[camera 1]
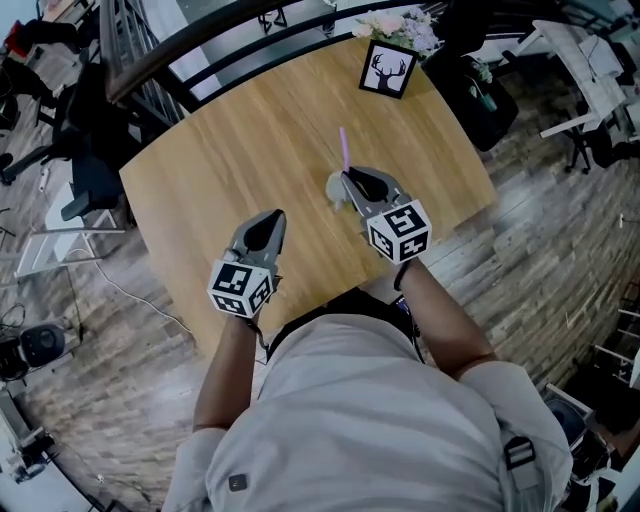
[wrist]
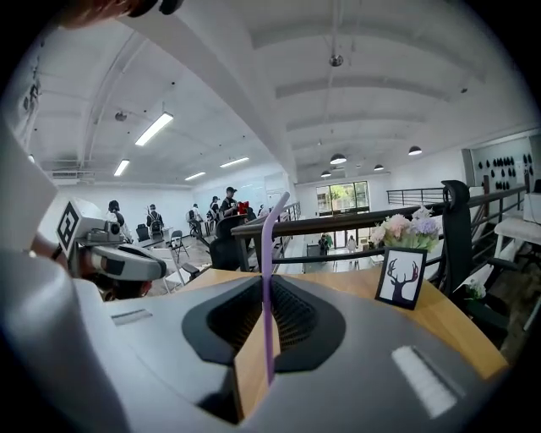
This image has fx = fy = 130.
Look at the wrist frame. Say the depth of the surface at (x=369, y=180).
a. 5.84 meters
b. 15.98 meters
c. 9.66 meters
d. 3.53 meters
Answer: a. 5.84 meters
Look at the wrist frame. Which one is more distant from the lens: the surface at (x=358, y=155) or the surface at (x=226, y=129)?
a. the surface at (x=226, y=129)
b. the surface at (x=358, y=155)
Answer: b. the surface at (x=358, y=155)
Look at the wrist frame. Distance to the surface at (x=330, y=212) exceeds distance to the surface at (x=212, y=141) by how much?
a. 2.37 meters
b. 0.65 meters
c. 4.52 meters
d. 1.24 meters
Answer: a. 2.37 meters
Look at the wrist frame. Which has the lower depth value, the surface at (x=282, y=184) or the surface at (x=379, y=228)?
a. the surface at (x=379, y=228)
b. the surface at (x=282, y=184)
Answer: a. the surface at (x=379, y=228)
